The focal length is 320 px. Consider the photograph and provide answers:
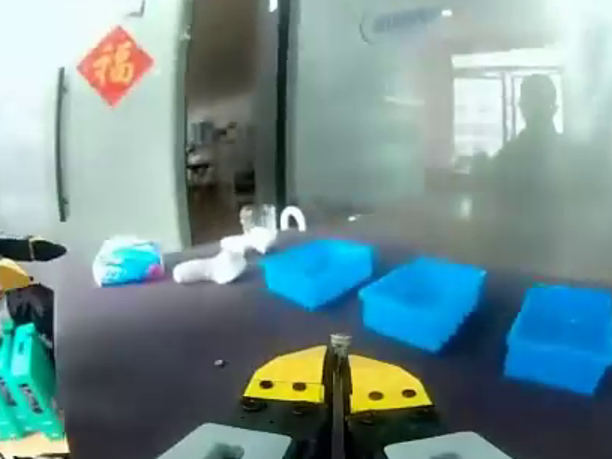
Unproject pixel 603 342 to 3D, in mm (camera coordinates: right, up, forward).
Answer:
(299, -130, 204)

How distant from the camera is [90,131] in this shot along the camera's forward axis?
1345 mm

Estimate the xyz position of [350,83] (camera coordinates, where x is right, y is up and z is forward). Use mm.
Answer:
(107, 372, 745)

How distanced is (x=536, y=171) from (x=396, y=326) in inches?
15.51

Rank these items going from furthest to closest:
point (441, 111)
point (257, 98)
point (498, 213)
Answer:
point (257, 98), point (441, 111), point (498, 213)

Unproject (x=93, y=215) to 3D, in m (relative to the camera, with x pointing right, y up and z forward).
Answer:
(-1.158, 0.048, 1.447)

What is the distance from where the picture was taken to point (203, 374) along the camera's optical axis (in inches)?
12.06

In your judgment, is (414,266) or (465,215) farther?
(465,215)

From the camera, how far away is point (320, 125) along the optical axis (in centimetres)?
85.5

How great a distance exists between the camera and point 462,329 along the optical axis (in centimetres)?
36.2

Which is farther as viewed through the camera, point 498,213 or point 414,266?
point 498,213

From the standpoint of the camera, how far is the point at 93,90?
4.245 ft

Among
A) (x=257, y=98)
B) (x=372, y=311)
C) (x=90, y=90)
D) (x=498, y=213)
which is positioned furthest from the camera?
(x=90, y=90)

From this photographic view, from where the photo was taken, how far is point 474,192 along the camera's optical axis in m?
0.568

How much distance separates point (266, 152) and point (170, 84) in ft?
3.367

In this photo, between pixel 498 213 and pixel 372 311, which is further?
pixel 498 213

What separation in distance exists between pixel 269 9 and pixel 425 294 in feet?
3.177

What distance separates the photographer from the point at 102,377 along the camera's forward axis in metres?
0.275

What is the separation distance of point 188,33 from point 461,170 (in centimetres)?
170.0

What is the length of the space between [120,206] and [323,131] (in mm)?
1276

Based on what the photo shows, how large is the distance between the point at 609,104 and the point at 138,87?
1909 mm

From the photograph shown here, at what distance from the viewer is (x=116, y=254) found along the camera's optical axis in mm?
525

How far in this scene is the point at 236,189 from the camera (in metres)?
1.422
